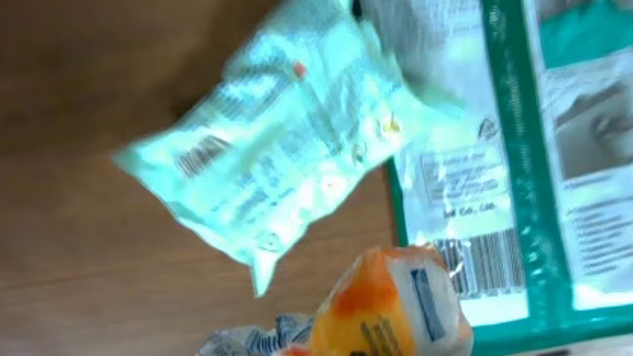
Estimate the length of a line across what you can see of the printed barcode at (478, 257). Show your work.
True span ~ 2.7 cm
Endpoints: (476, 237), (484, 294)
Apparent span = sqrt((484 - 476)**2 + (294 - 237)**2) = 58 px
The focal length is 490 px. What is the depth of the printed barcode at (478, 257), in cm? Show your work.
Distance = focal length * true span / apparent span = 490 * 2.7 / 58 = 22.8 cm
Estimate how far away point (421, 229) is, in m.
0.216
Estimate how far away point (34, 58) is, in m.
0.212
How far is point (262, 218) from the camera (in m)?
0.194
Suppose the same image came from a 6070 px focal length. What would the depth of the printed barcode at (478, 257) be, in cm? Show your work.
Distance = focal length * true span / apparent span = 6070 * 2.7 / 58 = 282.6 cm
